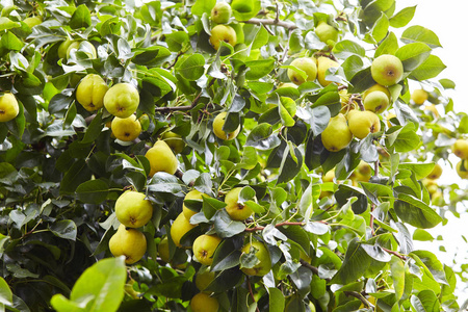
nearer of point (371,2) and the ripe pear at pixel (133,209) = ripe pear at pixel (133,209)
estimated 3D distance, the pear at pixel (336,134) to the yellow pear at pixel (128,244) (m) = 0.4
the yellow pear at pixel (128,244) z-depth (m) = 1.3
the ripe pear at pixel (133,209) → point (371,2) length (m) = 0.7
